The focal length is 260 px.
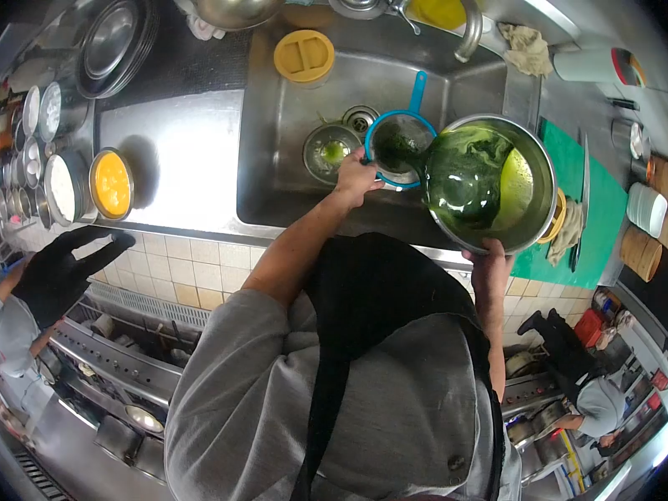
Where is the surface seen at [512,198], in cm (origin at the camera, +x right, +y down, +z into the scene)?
(36.8, -10.7, 43.0)

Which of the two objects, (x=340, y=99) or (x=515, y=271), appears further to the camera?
(x=340, y=99)

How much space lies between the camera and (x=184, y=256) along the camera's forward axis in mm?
1627

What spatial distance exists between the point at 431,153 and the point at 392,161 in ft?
0.634

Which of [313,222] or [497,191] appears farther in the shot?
[497,191]

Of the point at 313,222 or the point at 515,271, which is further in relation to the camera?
the point at 515,271

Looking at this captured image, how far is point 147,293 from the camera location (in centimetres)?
188.9

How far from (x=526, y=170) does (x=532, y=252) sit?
23.0 centimetres

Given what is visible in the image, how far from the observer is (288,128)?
0.697 m

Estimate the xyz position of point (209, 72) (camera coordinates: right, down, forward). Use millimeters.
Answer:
(-232, -332, 353)

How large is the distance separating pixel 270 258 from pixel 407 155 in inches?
17.64

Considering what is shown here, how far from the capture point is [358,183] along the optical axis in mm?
452

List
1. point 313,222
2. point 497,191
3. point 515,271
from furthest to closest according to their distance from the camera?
1. point 515,271
2. point 497,191
3. point 313,222

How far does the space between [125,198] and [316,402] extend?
53.0 centimetres

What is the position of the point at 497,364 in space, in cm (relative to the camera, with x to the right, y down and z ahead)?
(28.7, 20.0, 35.1)

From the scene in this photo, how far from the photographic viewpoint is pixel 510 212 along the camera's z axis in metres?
0.438

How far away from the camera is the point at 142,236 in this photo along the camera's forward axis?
157.7 centimetres

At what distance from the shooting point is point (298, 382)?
182 millimetres

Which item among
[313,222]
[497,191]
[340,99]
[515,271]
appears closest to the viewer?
[313,222]

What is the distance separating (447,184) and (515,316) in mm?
2432

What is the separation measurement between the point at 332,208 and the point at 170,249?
1.705m

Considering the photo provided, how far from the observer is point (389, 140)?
1.923 feet

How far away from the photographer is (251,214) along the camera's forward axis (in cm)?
52.1
